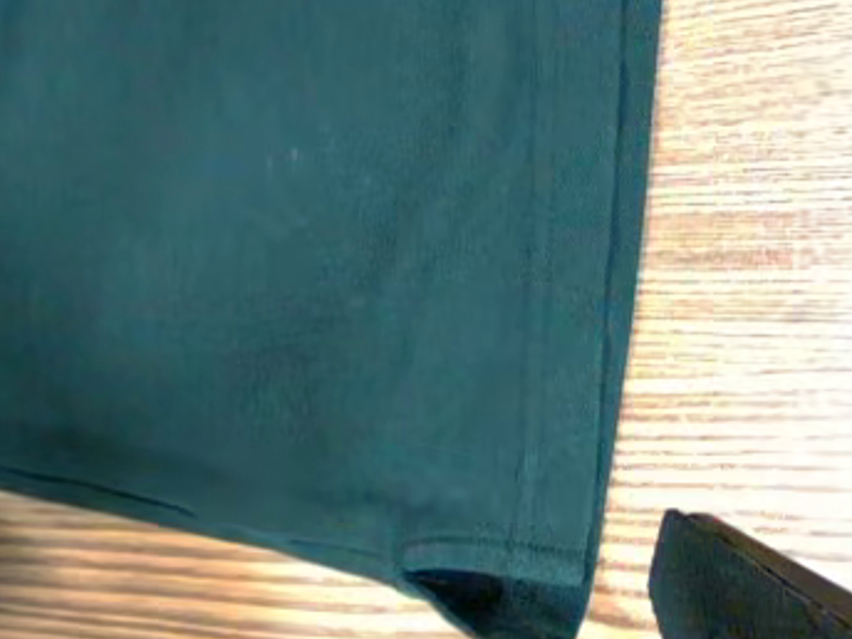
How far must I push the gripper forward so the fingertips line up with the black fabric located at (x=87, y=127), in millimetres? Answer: 166
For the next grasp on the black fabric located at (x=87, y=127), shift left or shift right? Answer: left
